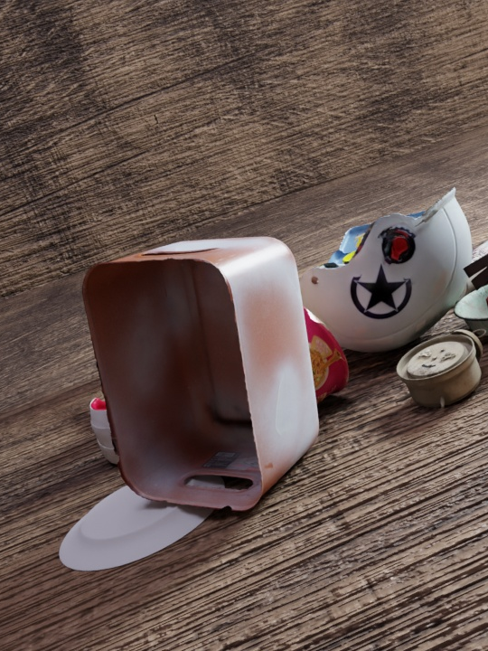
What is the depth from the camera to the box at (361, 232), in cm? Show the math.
Opposite edges: (326, 267), (416, 212)
Physical size parallel to the image plane ~ 17.8 cm
Size in the image = sqrt((416 - 326)**2 + (267 - 212)**2) = 105 px
Focal length ~ 830 px
Distance = focal length * physical size / size in the image = 830 * 17.8 / 105 = 140.7 cm
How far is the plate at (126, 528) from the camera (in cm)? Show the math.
Opposite edges: (60, 558), (211, 511)
Physical size parallel to the image plane ~ 17.3 cm
Size in the image = sqrt((211 - 60)**2 + (558 - 511)**2) = 158 px
Distance = focal length * physical size / size in the image = 830 * 17.3 / 158 = 90.9 cm
